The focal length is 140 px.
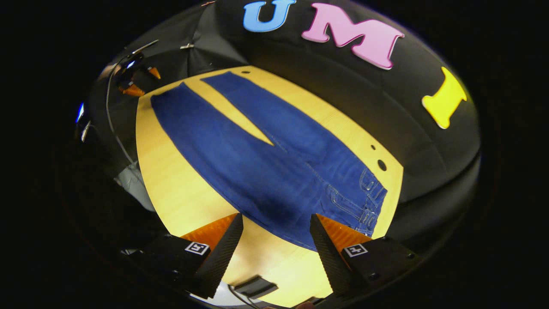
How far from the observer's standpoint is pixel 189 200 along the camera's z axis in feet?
0.79

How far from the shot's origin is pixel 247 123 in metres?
0.41

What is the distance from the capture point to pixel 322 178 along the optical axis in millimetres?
338

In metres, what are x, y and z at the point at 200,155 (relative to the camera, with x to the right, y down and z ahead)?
(-0.190, -0.008, 0.310)

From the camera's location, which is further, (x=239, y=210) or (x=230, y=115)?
(x=230, y=115)

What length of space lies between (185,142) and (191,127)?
0.07 meters

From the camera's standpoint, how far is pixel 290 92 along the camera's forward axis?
61.9cm

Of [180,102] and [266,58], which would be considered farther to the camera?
[266,58]

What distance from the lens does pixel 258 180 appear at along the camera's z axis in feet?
0.99

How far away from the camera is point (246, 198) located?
27.0 cm

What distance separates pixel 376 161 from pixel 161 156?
739mm

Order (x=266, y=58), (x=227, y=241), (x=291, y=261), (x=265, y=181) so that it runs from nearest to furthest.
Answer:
(x=227, y=241) → (x=291, y=261) → (x=265, y=181) → (x=266, y=58)

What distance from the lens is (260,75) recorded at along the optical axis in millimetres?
710

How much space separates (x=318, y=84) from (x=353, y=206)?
2.075ft

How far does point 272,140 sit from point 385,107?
1.779 feet

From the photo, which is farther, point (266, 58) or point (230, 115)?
point (266, 58)

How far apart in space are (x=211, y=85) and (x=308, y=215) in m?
0.73

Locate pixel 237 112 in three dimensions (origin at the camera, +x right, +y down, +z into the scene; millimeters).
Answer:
(-129, -177, 438)

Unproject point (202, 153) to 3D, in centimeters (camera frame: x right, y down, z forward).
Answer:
(-18.5, -1.3, 31.5)

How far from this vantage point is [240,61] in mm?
740

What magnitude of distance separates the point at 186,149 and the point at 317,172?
35.4cm

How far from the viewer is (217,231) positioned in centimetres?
9.9

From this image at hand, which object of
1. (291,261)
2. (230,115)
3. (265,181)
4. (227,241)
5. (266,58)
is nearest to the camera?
(227,241)
